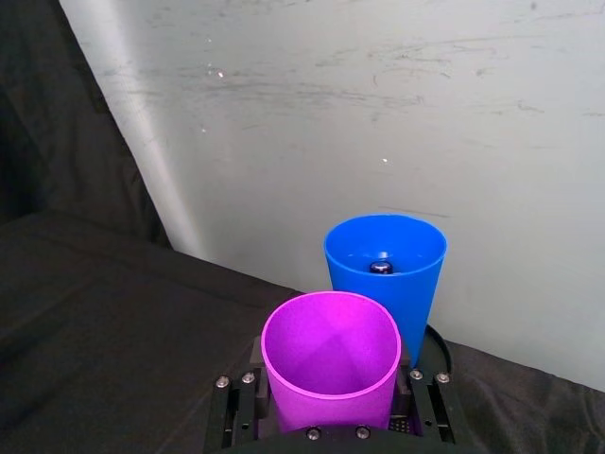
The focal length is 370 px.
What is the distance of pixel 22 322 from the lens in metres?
0.45

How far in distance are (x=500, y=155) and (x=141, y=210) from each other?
75.3 centimetres

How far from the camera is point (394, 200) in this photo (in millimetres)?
645

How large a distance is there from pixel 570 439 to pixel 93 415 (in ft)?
1.27

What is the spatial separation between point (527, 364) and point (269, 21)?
2.496ft

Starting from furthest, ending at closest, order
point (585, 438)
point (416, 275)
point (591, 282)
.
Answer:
point (591, 282), point (585, 438), point (416, 275)

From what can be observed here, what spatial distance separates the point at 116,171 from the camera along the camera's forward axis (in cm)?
82.3

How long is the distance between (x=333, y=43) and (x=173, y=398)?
511 mm

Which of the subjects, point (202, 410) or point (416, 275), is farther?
point (202, 410)

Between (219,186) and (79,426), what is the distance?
1.984ft

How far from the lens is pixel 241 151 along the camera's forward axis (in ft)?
2.52

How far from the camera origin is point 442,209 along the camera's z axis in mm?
606

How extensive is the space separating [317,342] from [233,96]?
635 mm

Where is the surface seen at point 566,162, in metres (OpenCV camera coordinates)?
(0.345, -0.085, 0.480)

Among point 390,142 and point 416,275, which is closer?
point 416,275

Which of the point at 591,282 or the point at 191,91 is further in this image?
the point at 191,91

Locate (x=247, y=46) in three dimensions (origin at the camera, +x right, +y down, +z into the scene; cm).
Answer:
(-9.3, -30.9, 63.3)

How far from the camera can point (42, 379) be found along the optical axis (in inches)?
14.56

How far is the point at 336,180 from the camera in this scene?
68.4 centimetres

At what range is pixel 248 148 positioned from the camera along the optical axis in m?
0.76

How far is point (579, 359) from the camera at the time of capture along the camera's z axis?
62.8 centimetres

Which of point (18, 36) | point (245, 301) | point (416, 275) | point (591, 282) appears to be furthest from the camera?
point (18, 36)

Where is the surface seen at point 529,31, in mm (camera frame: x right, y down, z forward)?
(266, -229, 430)
